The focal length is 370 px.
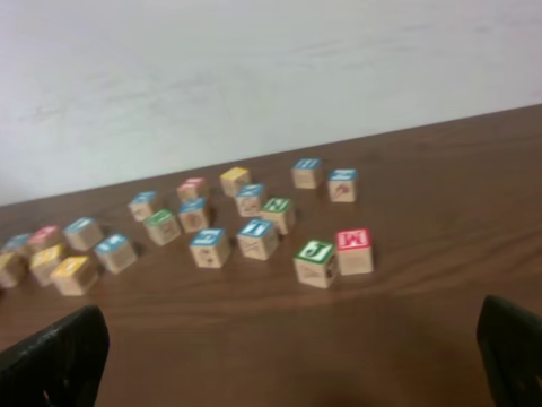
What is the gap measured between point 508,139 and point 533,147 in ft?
0.122

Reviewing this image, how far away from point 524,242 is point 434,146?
0.231 metres

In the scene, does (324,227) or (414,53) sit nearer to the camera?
(324,227)

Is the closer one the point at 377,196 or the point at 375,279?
the point at 375,279

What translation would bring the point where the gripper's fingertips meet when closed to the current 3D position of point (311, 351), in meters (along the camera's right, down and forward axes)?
(0.028, 0.080, 0.189)

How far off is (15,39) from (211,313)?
51.4 centimetres

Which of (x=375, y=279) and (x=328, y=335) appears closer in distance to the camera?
(x=328, y=335)

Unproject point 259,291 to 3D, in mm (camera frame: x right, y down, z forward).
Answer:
(-11, 84, 353)

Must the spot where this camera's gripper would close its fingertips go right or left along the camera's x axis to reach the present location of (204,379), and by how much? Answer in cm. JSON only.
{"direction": "left", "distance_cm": 5.4}

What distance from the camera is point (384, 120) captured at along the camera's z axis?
1.946ft

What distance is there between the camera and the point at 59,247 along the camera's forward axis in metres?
0.452

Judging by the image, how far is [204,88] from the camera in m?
0.575

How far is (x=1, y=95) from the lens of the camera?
592mm

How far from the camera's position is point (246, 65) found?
21.85 inches

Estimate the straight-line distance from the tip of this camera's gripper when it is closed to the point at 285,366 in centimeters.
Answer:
20.3

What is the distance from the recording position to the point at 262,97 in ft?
1.902

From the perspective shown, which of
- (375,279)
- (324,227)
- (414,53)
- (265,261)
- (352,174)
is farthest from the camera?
(414,53)

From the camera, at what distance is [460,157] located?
18.90 inches

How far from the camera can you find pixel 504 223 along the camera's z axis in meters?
0.354

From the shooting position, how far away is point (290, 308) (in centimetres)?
32.5

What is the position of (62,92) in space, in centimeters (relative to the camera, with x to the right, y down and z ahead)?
(-32.8, -17.6, 58.5)

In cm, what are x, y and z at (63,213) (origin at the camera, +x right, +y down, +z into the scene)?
(-33.9, 1.6, 61.1)

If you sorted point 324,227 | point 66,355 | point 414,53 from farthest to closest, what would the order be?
point 414,53 → point 324,227 → point 66,355

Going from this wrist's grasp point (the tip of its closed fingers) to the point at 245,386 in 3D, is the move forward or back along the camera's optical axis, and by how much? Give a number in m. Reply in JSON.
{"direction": "forward", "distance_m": 0.176}

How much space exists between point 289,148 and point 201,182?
6.93 inches

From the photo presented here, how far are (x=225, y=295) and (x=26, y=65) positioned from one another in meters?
0.491

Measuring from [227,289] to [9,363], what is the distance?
11.90 inches
